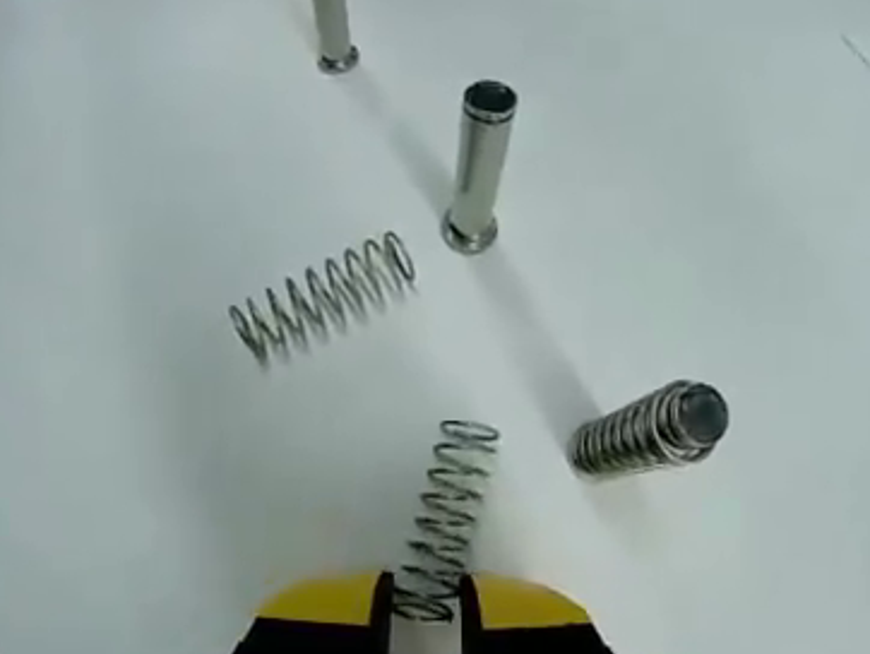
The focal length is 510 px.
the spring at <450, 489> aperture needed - 1.5 cm
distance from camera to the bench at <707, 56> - 18.5 cm
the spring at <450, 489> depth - 13.0 cm
